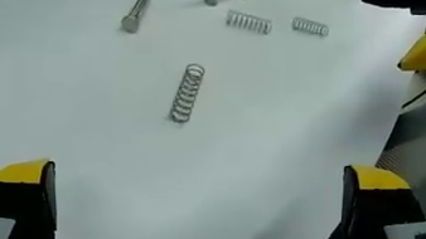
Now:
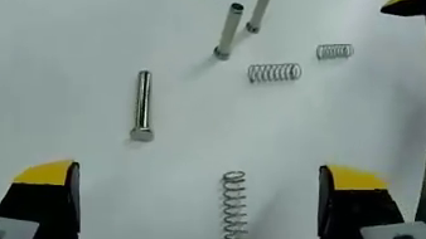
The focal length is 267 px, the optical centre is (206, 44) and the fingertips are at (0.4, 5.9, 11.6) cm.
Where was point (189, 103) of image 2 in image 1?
[173, 21]
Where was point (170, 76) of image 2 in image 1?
[165, 3]
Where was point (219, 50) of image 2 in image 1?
out of view
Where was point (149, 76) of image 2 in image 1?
out of view
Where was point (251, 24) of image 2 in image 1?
out of view
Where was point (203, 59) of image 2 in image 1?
[194, 1]
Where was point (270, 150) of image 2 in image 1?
[228, 67]
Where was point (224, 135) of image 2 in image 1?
[194, 46]
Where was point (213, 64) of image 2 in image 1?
[201, 6]
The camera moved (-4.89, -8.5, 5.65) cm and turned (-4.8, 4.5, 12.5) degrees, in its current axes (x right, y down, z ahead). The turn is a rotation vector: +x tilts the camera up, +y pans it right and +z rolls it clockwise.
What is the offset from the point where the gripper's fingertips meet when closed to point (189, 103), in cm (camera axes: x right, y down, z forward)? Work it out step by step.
Match in image 1: (173, 21)
Lens distortion: small
Without the rotation = (173, 21) rotated by (4.8, -4.5, -12.5) degrees = (144, 8)
Disparity in y = 8 - 103 = -95 px
Pixels from centre = 8 - 44 = -36 px
Depth = (focal length * move down - pixels from centre * move ahead) / disparity = (267 * (-8.5) - (-36) * 5.65) / (-95) = (-2269.5 - (-203.4)) / (-95) = -2066.1 / (-95) = 21.7 cm
Right of the camera = (x - centre x) * depth / focal length = (189 - 206) * 21.7 / 267 = -1.4 cm
Down from the camera = (y - centre y) * depth / focal length = (103 - 44) * 21.7 / 267 = 4.8 cm
Offset = (right, down, depth) - fingertips = (-1.4, 4.8, 21.7) - (0.4, 5.9, 11.6) = (-1.8, -1.1, 10.1) cm
Is that point where the fingertips would close? no
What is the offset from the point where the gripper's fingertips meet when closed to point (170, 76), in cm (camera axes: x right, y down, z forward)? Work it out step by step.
Match in image 1: (165, 3)
Lens distortion: small
Without the rotation = (165, 3) rotated by (4.8, -4.5, -12.5) degrees = (132, -8)
Disparity in y = -8 - 76 = -84 px
Pixels from centre = -8 - 44 = -52 px
Depth = (focal length * move down - pixels from centre * move ahead) / disparity = (267 * (-8.5) - (-52) * 5.65) / (-84) = (-2269.5 - (-293.8)) / (-84) = -1975.7 / (-84) = 23.5 cm
Right of the camera = (x - centre x) * depth / focal length = (170 - 206) * 23.5 / 267 = -3.2 cm
Down from the camera = (y - centre y) * depth / focal length = (76 - 44) * 23.5 / 267 = 2.8 cm
Offset = (right, down, depth) - fingertips = (-3.2, 2.8, 23.5) - (0.4, 5.9, 11.6) = (-3.6, -3.1, 11.9) cm
Is that point where the fingertips would close? no
